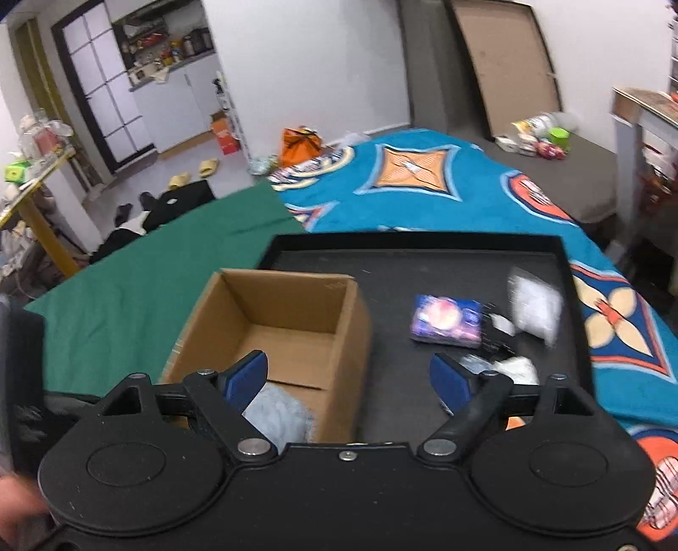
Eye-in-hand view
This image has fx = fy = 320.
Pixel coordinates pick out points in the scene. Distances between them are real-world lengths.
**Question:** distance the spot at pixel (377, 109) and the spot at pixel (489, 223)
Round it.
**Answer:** I get 126 centimeters.

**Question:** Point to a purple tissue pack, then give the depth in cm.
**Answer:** (446, 324), 29 centimeters

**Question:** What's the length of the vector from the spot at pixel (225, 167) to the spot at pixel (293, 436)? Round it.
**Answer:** Somewhere around 178 centimeters.

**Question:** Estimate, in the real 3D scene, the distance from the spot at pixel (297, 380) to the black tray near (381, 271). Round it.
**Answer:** Best guess: 16 centimeters.

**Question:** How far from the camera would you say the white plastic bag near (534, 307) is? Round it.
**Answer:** 27 centimeters from the camera.

